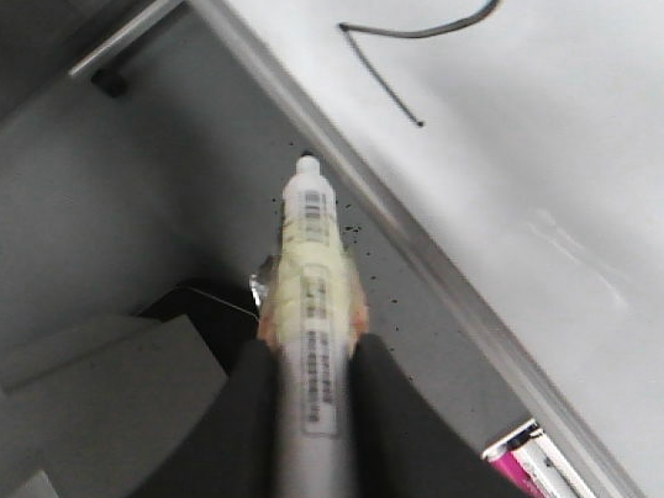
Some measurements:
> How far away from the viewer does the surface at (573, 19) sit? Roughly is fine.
About 167 mm
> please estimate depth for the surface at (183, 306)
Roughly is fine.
About 1047 mm
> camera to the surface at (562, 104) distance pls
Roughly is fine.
About 183 mm
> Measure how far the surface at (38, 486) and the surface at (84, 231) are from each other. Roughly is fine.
About 753 mm
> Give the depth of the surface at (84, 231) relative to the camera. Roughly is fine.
About 1230 mm
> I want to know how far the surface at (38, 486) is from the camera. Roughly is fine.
About 562 mm
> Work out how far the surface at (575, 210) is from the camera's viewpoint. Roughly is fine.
About 199 mm
